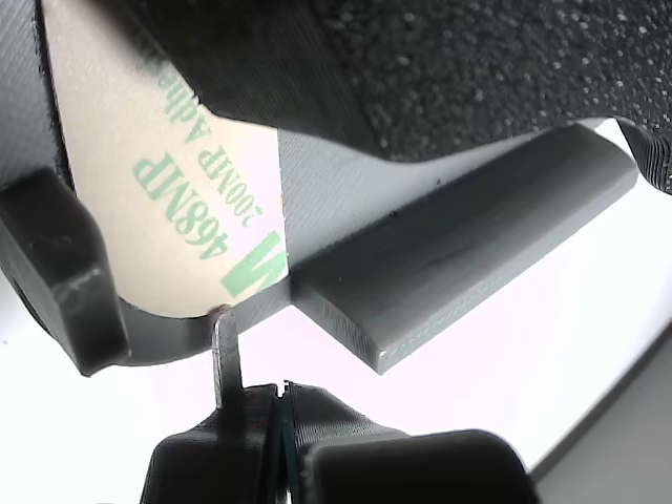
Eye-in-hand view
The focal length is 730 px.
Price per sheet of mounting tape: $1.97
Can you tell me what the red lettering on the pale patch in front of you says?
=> The lettering is green rather than red, and it includes "468MP" and "200MP".
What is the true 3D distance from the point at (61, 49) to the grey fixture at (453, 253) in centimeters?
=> 7.8 cm
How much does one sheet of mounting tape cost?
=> One sheet of mounting tape costs $1.97.
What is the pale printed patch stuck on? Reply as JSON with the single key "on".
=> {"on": "dark grey part"}
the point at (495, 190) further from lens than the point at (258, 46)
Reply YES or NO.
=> YES
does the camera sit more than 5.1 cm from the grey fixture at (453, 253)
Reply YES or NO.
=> YES
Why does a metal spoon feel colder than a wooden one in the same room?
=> Metal conducts heat away from your hand faster than wood does, so it feels colder.
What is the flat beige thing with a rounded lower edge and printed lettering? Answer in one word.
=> Adhesive
